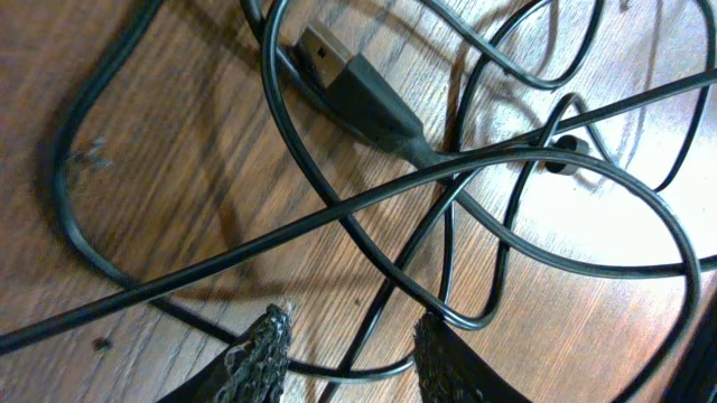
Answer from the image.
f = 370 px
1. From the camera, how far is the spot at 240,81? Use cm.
9.2
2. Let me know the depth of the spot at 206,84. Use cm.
8.9
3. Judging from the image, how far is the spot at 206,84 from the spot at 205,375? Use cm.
6.5
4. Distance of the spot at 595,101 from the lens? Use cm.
15.6
